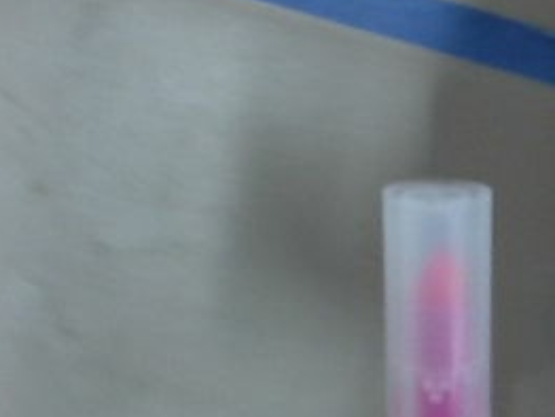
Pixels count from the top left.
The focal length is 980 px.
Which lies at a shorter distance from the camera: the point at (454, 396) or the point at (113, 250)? I'd say the point at (454, 396).
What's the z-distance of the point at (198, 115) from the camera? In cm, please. I'd estimate 20.3 centimetres.
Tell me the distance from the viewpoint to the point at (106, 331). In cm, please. Around 21.8 centimetres.
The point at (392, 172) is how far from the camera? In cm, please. 20.1 centimetres.
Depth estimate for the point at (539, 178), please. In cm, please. The depth is 19.7 centimetres.
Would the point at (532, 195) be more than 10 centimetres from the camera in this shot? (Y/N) Y.
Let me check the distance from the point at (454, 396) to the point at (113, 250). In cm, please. That's roughly 9.5 centimetres.
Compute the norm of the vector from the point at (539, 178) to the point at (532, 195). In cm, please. About 0.4 centimetres apart.
